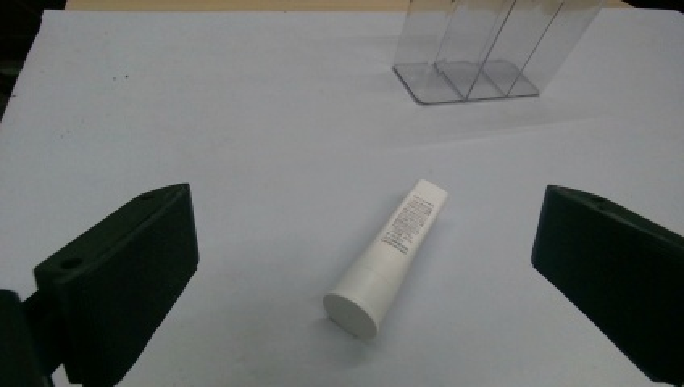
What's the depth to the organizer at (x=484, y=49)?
About 0.253 m.
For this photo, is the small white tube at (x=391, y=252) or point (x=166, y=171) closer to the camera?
The small white tube at (x=391, y=252).
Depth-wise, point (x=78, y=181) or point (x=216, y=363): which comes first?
Point (x=216, y=363).
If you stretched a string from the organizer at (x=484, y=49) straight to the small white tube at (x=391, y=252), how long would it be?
About 0.180 m.
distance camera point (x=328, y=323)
About 0.157 m.
